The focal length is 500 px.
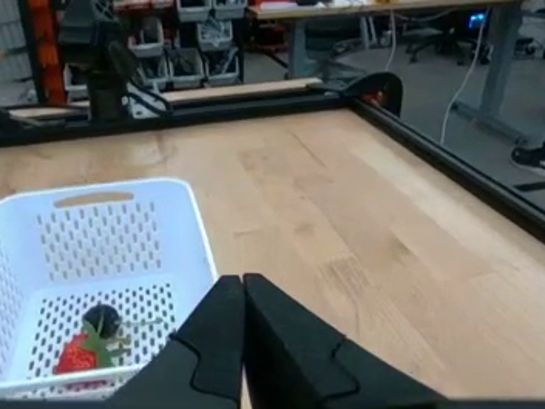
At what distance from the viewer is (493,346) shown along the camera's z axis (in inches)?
14.76

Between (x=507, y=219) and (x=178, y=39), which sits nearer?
(x=507, y=219)

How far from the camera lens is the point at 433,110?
372.5 cm

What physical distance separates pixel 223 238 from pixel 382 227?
159 mm

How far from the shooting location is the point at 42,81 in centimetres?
290.7

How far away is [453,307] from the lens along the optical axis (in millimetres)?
413

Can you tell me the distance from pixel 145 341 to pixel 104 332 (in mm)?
31

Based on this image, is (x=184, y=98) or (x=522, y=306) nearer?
(x=522, y=306)

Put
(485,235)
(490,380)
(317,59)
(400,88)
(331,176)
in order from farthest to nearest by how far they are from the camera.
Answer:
1. (317,59)
2. (400,88)
3. (331,176)
4. (485,235)
5. (490,380)

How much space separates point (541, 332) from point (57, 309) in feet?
1.206

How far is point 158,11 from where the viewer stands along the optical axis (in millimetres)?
2588

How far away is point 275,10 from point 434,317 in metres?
2.570

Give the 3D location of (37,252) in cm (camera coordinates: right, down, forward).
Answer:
(-19.7, 4.0, 39.0)

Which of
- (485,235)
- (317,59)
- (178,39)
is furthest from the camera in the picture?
(317,59)

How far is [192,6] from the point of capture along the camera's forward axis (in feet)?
8.446

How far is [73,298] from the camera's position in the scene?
0.396 meters

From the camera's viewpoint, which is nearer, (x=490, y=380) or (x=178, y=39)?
(x=490, y=380)

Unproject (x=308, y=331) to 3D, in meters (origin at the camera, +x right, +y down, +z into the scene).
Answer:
(0.005, 0.019, 0.077)

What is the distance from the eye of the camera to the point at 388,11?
2.882 metres

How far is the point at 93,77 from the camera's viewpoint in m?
0.695

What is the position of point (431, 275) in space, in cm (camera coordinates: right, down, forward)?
(13.2, 6.1, 44.9)

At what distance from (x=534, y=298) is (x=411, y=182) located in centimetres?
21.6

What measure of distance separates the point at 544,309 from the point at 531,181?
109.34 inches
